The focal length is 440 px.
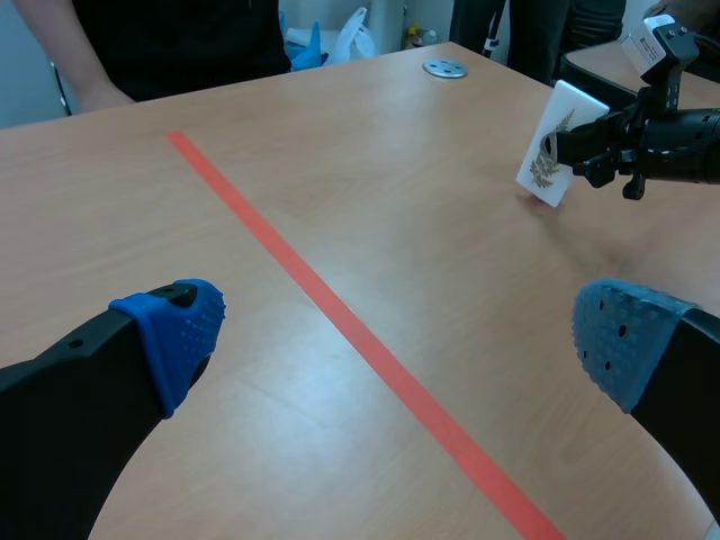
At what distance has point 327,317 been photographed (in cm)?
34.0

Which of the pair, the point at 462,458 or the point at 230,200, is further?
the point at 230,200

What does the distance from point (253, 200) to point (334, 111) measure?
19.6 cm

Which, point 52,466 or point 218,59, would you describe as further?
point 218,59

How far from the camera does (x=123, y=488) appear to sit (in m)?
0.246

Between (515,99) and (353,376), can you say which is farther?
(515,99)

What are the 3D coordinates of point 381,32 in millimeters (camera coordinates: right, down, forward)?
(79, -1078, 1918)

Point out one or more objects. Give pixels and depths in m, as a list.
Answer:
- leaf (546,167): 0.462 m

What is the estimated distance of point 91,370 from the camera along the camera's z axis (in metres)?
0.071

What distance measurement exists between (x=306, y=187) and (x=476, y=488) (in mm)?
309

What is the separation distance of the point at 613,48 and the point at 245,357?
3.356ft

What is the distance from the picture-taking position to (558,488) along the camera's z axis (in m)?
0.270

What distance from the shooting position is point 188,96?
547 mm

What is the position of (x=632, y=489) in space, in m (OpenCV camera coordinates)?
(0.168, 0.132, 0.274)

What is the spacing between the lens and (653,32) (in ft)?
1.062

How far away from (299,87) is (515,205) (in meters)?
0.325

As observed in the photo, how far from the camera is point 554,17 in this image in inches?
55.24

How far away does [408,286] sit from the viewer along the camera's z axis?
370 mm
